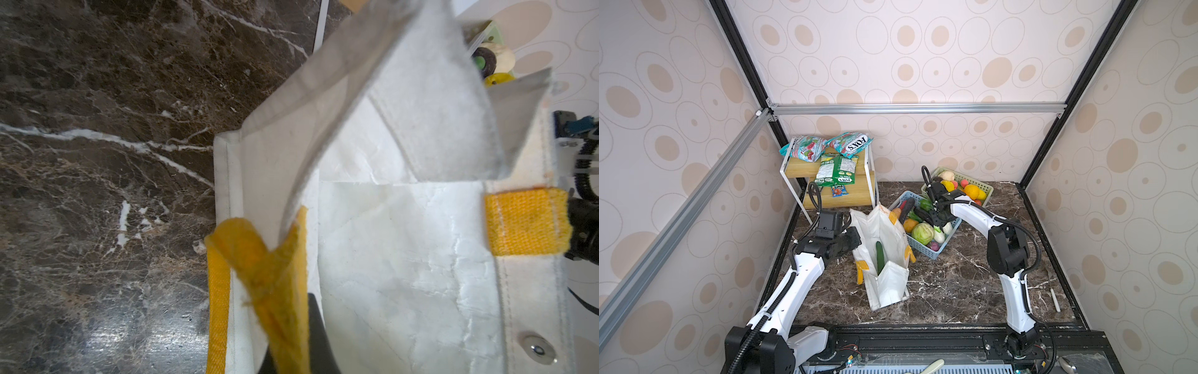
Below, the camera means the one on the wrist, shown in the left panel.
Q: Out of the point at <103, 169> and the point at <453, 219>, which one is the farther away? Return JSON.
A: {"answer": "point at <103, 169>"}
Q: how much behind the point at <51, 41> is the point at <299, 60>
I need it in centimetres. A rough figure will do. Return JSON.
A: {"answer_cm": 11}
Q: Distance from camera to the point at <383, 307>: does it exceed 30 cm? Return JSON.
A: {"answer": false}
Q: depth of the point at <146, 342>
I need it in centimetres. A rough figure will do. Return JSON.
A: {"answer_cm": 20}
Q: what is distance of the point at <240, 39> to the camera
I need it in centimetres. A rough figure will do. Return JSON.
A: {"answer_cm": 26}
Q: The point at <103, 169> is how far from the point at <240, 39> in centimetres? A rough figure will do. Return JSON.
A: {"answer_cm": 20}
